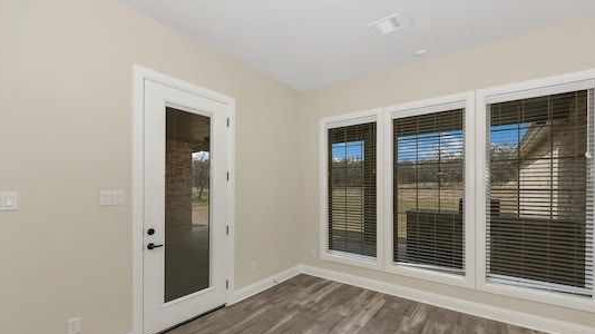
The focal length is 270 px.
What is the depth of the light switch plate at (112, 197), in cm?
230.3
